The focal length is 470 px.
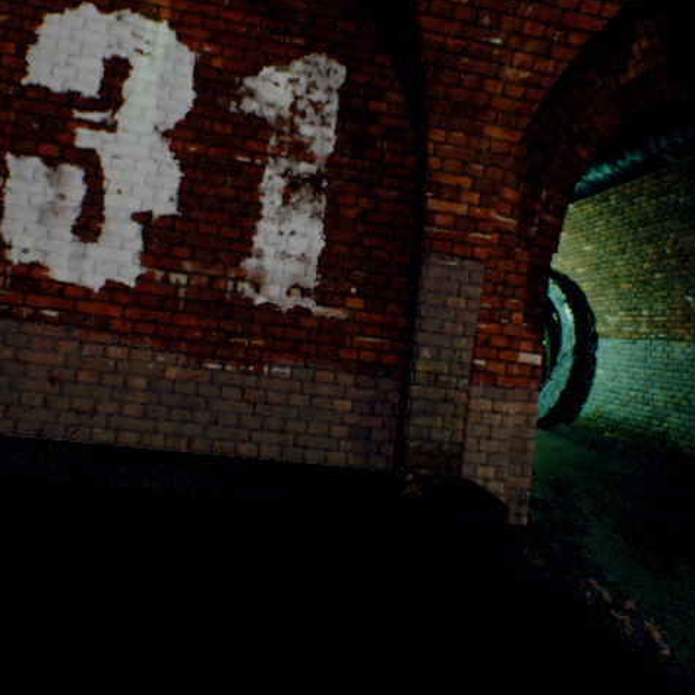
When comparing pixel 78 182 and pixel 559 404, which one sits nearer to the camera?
pixel 78 182

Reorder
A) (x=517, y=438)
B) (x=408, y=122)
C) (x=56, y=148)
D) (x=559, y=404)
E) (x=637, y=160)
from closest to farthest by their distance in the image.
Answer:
(x=56, y=148) → (x=408, y=122) → (x=517, y=438) → (x=637, y=160) → (x=559, y=404)

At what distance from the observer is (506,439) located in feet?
11.6

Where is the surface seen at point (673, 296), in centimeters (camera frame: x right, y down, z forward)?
(477, -79, 719)

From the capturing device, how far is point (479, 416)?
3.50m

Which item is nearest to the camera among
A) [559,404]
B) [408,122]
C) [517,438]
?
[408,122]

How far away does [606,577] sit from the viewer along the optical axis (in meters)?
4.55

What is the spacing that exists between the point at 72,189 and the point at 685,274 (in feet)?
25.5

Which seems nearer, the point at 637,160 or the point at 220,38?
the point at 220,38

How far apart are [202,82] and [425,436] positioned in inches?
115

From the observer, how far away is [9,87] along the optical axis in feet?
9.26

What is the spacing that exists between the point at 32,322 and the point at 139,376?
77cm

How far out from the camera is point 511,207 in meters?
3.44

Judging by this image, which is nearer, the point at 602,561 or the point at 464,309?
the point at 464,309

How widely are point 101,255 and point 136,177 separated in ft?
1.91

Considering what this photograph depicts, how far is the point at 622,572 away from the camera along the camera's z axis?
15.4ft

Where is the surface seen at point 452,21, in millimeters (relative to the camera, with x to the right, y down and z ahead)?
(674, -2089, 2850)

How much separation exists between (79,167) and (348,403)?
2.46 m

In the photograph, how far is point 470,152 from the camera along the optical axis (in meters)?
3.20

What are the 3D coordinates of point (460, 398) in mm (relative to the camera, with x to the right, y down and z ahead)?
(773, 342, 3367)

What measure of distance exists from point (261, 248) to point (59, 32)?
200 cm

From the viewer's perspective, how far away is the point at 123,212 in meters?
3.02

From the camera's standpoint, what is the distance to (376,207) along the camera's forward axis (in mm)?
3371
